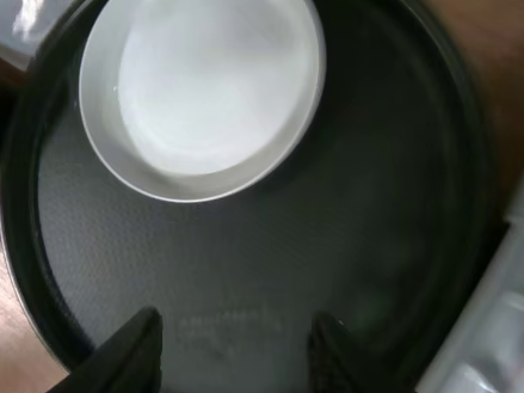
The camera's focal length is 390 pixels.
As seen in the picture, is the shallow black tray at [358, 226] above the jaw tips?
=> yes
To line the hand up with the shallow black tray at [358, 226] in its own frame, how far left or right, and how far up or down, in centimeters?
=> right: 8.4 / down: 6.1
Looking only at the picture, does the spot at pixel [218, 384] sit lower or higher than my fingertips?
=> lower
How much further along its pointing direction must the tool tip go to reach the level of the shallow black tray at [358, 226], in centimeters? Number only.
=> 15.2
